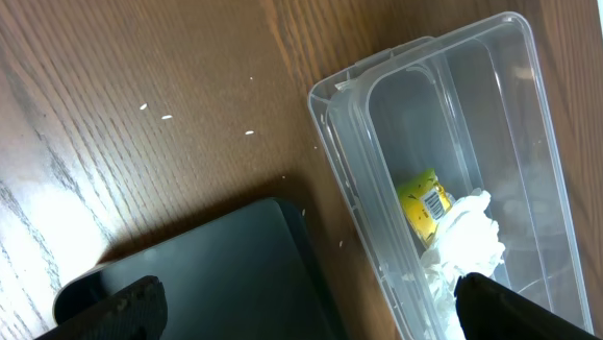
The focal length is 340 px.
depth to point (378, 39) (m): 0.31
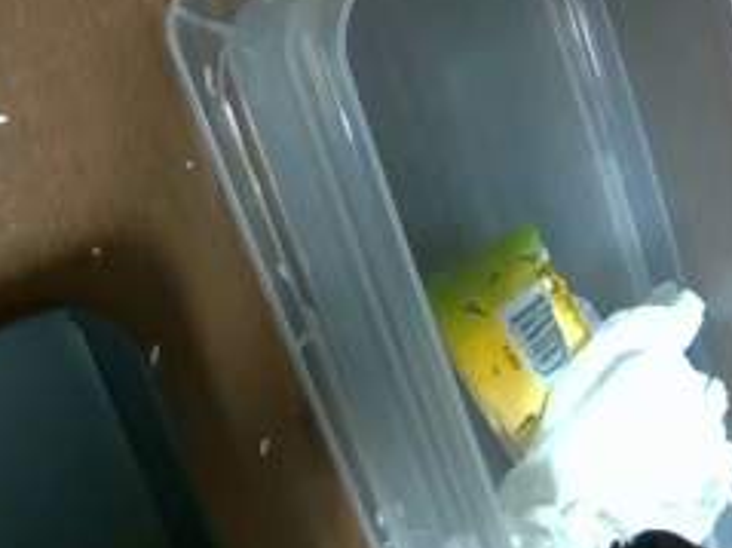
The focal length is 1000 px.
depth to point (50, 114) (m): 0.28
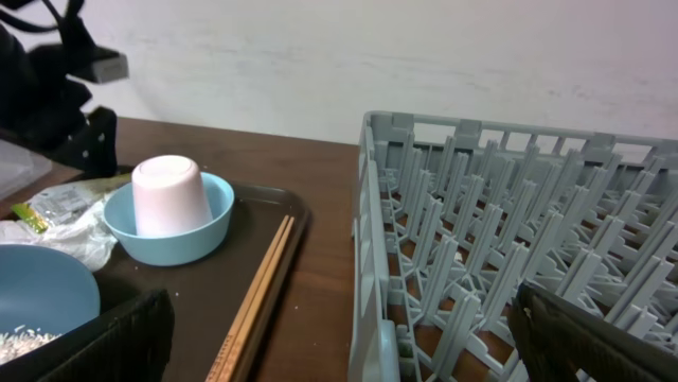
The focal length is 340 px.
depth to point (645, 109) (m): 0.53
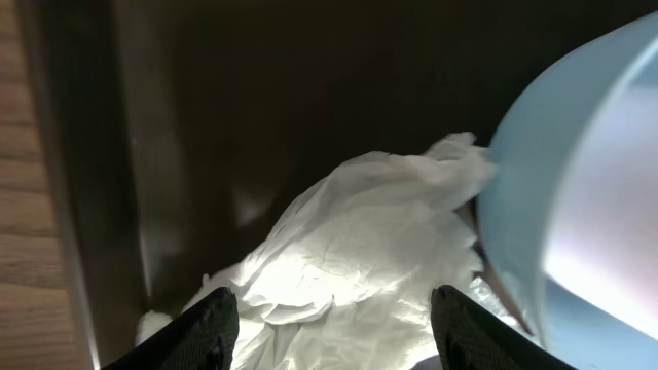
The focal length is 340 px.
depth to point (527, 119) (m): 0.09
